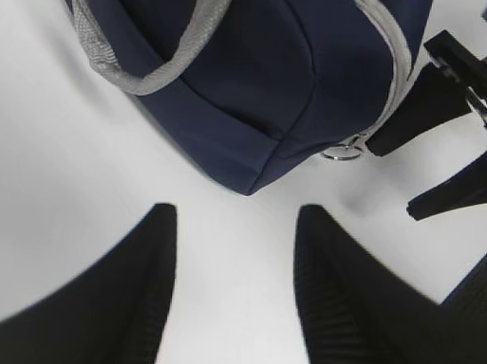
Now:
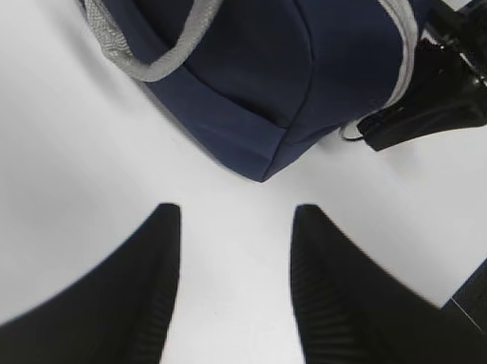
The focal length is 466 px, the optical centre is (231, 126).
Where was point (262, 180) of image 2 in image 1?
[248, 193]
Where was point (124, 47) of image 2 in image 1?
[112, 60]
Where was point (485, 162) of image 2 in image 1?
hidden
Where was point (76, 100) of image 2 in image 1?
[63, 110]
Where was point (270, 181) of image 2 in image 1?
[256, 195]
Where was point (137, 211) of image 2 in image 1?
[122, 224]
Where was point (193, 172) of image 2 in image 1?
[180, 184]
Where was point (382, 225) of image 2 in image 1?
[367, 239]
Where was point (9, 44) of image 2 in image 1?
out of view
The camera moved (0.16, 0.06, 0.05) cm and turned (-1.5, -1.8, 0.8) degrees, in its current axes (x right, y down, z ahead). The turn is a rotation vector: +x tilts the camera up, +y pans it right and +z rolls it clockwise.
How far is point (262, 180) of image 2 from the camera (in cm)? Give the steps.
Same point in image 1: (248, 193)
Lens distortion: small
With the camera's turn undone = (248, 193) rotated by (1.5, 1.8, -0.8) degrees = (263, 180)
Disparity in x = 263 - 262 = 1 px, too small to triangulate
Estimated depth ≈ 30.6 cm
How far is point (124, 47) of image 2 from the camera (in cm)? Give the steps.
Same point in image 1: (112, 60)
Lens distortion: small
With the camera's turn undone = (112, 60) rotated by (1.5, 1.8, -0.8) degrees = (126, 50)
Disparity in y = 50 - 47 = 3 px, too small to triangulate
Estimated depth ≈ 28.0 cm
